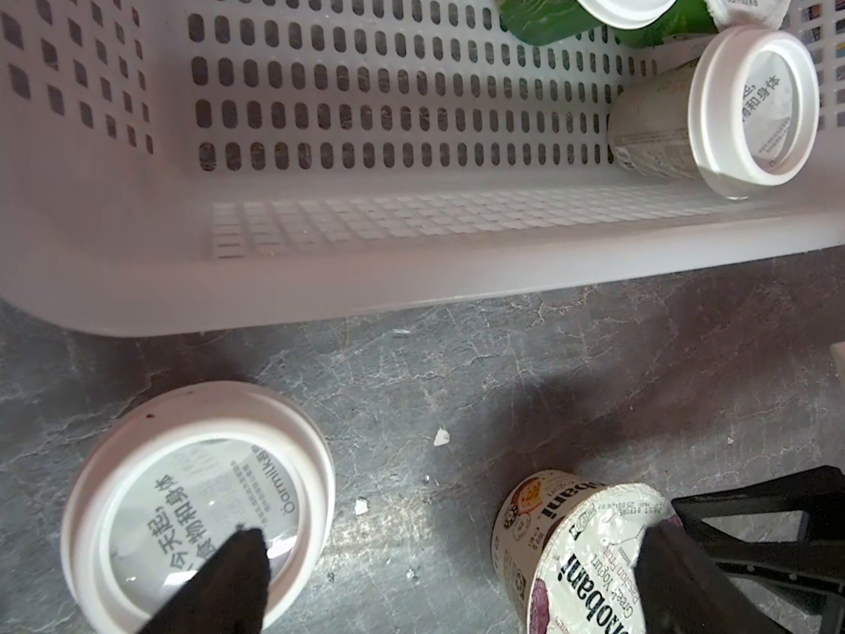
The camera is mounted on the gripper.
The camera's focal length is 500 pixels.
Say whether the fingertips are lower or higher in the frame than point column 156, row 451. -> In the frame, the fingertips appear lower than point column 156, row 451.
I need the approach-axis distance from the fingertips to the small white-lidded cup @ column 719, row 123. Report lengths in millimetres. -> Looks like 157 millimetres.
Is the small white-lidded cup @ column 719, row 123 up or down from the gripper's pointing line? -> For pointing at the small white-lidded cup @ column 719, row 123, the required vertical shift in the gripper's own frame is up.
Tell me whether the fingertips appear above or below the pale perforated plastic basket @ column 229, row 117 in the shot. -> The fingertips appear below the pale perforated plastic basket @ column 229, row 117 in the shot.
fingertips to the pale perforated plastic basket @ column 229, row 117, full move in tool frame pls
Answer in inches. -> It's 3.6 inches left, 1.8 inches up and 5.8 inches forward in the gripper's frame.
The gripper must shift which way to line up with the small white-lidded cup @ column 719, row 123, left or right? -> Looks like right.
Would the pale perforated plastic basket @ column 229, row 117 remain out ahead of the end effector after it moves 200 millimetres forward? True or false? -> False.
